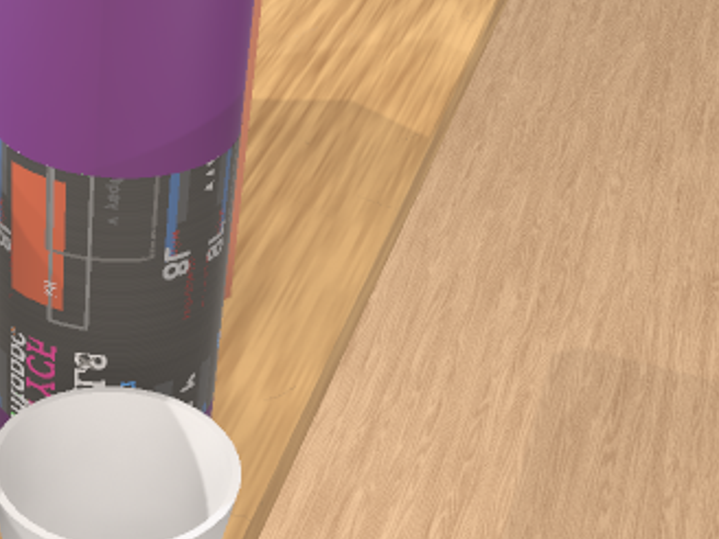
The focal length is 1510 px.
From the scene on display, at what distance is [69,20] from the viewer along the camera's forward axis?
45.5cm

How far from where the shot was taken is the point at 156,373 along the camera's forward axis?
21.03 inches

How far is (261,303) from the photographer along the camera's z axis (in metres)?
0.71

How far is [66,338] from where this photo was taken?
0.52 m
